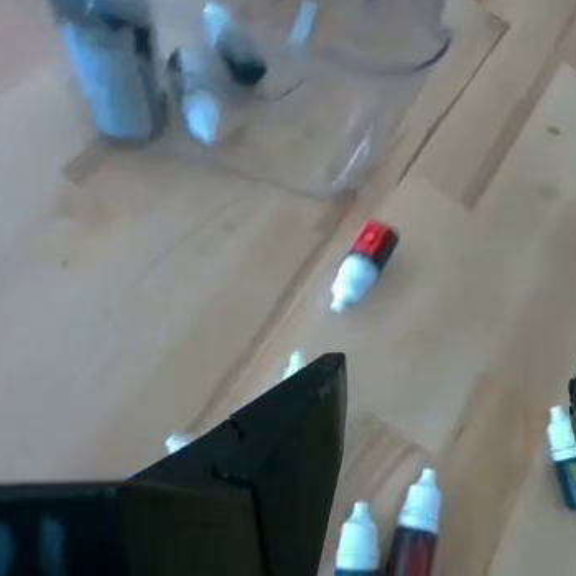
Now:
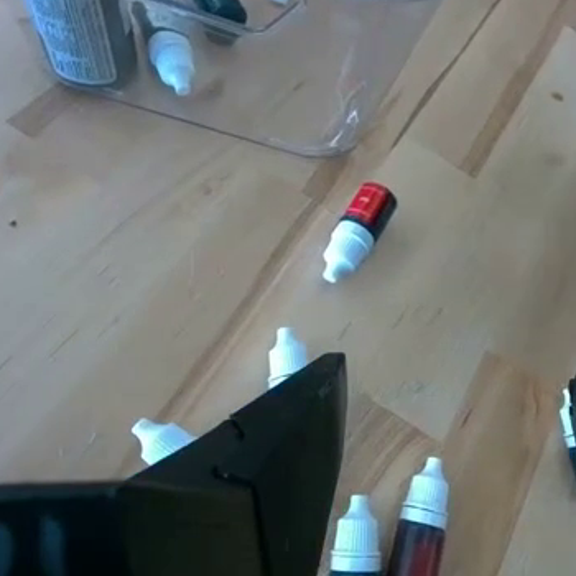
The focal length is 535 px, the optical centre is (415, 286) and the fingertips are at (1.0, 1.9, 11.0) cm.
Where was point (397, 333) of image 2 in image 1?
[397, 357]
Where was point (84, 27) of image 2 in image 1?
[125, 88]
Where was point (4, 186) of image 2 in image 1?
[55, 227]
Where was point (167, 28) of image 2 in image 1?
[197, 88]
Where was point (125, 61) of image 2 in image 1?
[160, 118]
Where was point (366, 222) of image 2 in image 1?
[370, 257]
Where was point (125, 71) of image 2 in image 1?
[160, 126]
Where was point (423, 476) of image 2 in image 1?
[419, 485]
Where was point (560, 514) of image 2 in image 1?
[546, 522]
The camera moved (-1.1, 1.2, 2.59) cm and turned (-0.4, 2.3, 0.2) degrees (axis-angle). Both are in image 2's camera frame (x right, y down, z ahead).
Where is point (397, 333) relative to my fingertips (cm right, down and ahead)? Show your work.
Match in image 1: (397, 357)
Lens distortion: small
With the camera's turn undone = (397, 357) rotated by (0.4, -2.3, -0.2) degrees = (376, 353)
Disparity in x = 376 - 397 = -21 px
Pixels from centre = 376 - 415 = -39 px
Depth = (focal length * move right - pixels from centre * move ahead) / disparity = (535 * (-1.1) - (-39) * 2.59) / (-21) = (-588.5 - (-101.01)) / (-21) = -487.49 / (-21) = 23.2 cm
Right of the camera = (x - centre x) * depth / focal length = (397 - 415) * 23.2 / 535 = -0.8 cm
Down from the camera = (y - centre y) * depth / focal length = (333 - 286) * 23.2 / 535 = 2.0 cm
Offset = (right, down, depth) - fingertips = (-0.8, 2.0, 23.2) - (1.0, 1.9, 11.0) = (-1.8, 0.1, 12.2) cm
Between the fingers? no
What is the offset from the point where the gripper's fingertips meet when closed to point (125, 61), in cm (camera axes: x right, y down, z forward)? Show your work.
Match in image 1: (160, 118)
Lens distortion: small
With the camera's turn undone = (160, 118) rotated by (0.4, -2.3, -0.2) degrees = (132, 111)
Disparity in y = 111 - 61 = 50 px
Pixels from centre = 111 - 286 = -175 px
Depth = (focal length * move down - pixels from centre * move ahead) / disparity = (535 * 1.2 - (-175) * 2.59) / 50 = (642 - (-453.25)) / 50 = 1095.25 / 50 = 21.9 cm
Right of the camera: about -12.0 cm
Down from the camera: about -9.4 cm
Offset = (right, down, depth) - fingertips = (-12.0, -9.4, 21.9) - (1.0, 1.9, 11.0) = (-13.0, -11.3, 10.9) cm
Between the fingers? no
